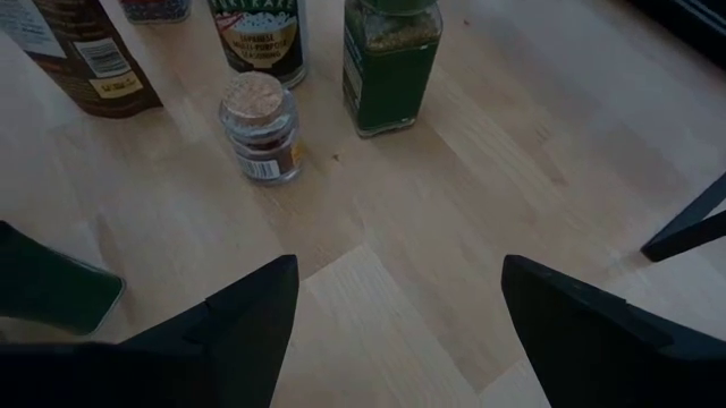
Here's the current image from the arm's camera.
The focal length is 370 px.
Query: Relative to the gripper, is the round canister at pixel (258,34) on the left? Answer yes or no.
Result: Yes.
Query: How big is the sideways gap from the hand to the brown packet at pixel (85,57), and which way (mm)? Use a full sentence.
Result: The off-center distance of the brown packet at pixel (85,57) from the gripper centerline is 168mm to the left.
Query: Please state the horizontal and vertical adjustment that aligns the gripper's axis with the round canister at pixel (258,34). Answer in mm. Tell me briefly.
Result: Move the gripper 76mm to the left and 75mm up.
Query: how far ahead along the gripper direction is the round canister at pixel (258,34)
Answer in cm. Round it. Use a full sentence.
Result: Only counting the approach direction, the round canister at pixel (258,34) is forward of the fingertip plane by 14cm.
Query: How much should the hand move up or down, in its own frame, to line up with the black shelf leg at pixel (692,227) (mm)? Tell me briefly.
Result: It's 26mm down.
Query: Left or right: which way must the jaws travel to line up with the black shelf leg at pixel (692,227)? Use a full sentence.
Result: The side of the gripper that the black shelf leg at pixel (692,227) is on is the right.
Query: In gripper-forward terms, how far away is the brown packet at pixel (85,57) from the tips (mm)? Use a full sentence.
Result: Moving straight along its axis, the tool tip reaches the level of the brown packet at pixel (85,57) after 123mm.
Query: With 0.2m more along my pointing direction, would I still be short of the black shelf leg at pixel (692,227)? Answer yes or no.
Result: No.
